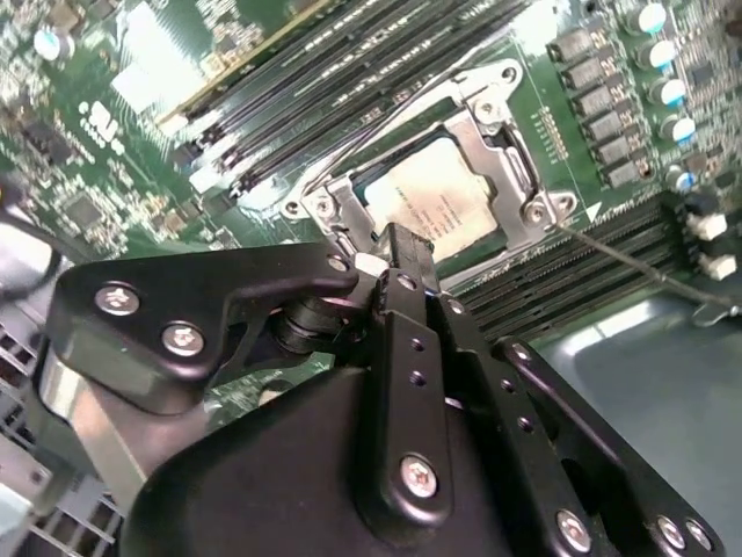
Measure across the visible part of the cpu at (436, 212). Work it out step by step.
Real size ≈ 4.5 cm
Opposite edges: (403, 160), (461, 251)
Size in the image = √((461 - 403)² + (251 - 160)²) = 108 px
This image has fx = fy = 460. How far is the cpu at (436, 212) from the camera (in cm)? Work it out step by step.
Distance from the camera = focal length · real size / size in the image = 460 · 4.5 / 108 = 19.2 cm
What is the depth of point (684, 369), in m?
0.177
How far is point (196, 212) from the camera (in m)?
0.189
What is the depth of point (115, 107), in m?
0.169
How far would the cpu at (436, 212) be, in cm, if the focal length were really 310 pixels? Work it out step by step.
Distance from the camera = focal length · real size / size in the image = 310 · 4.5 / 108 = 12.9 cm
